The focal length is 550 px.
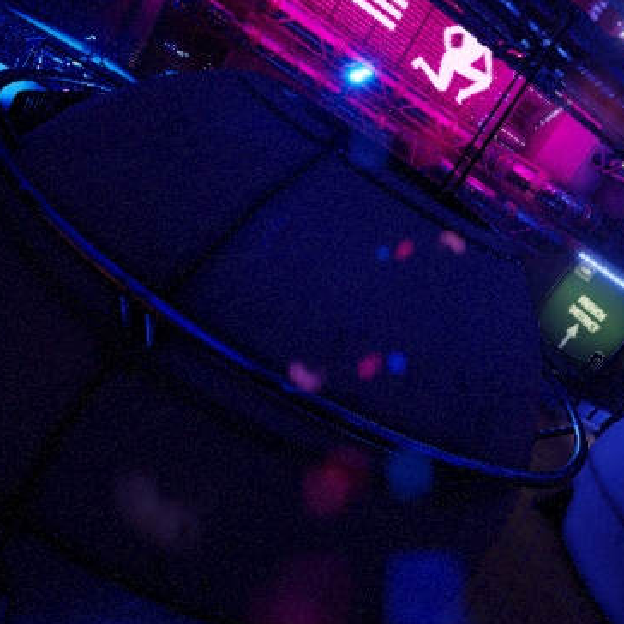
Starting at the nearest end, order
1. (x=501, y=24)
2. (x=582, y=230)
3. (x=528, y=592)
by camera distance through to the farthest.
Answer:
1. (x=528, y=592)
2. (x=501, y=24)
3. (x=582, y=230)

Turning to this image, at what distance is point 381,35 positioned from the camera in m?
38.0

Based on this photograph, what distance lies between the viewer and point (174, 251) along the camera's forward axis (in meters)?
4.31

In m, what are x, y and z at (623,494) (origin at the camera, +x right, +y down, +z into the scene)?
(6.37, 3.73, 10.50)

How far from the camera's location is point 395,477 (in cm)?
442

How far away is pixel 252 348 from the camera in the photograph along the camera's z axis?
415 cm

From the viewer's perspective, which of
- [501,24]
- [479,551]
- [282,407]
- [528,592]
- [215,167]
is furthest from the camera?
[501,24]

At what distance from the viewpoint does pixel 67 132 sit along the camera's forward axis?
5.29 m

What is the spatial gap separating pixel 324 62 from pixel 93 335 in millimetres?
40945

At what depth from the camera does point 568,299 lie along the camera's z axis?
3214 centimetres

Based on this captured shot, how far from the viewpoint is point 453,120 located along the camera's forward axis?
39.9m

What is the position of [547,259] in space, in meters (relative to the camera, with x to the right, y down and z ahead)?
(16.15, -3.61, 35.46)

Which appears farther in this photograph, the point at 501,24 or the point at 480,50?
the point at 480,50

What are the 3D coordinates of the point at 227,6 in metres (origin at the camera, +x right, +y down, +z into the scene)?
(-5.20, -19.64, 35.78)

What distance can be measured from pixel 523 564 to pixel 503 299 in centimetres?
753

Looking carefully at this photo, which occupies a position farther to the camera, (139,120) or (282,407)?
(139,120)

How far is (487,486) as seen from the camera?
199 inches

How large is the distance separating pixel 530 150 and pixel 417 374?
43112mm

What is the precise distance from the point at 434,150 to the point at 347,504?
35015mm

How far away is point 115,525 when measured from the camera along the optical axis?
4.25 meters

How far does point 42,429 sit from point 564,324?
32.3 m

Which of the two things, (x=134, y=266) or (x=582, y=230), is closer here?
(x=134, y=266)

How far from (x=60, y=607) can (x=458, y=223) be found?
15.2ft
